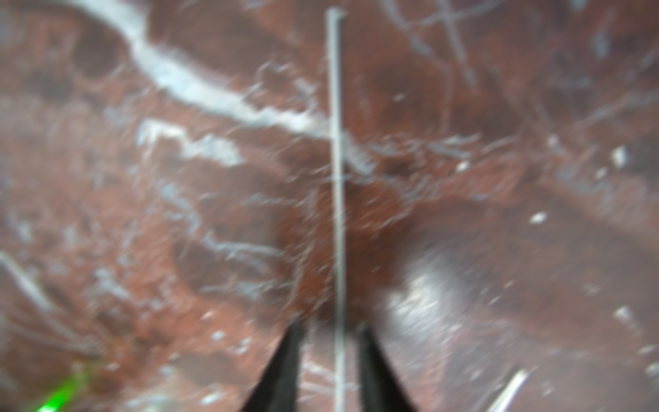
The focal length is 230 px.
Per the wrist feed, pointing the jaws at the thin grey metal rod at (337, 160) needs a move up.
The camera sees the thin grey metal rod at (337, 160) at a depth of 77 millimeters.
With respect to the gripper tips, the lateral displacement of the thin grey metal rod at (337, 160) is 4 millimeters to the right.
